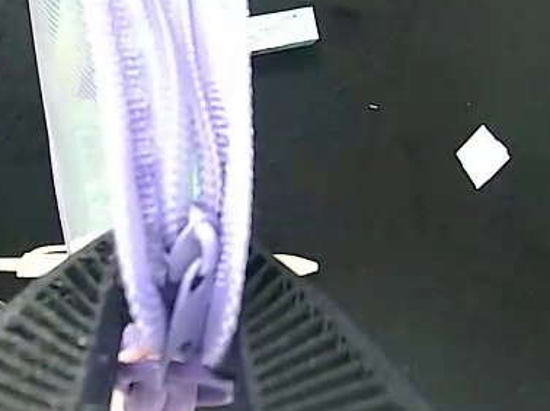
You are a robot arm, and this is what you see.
Confirm or deny: the white scrap at pixel (480, 156) is wider than 50 mm. Yes or no?
no
please estimate depth for the pouch at pixel (150, 90)
Report lengths in millimetres. Roughly is fine.
110 mm
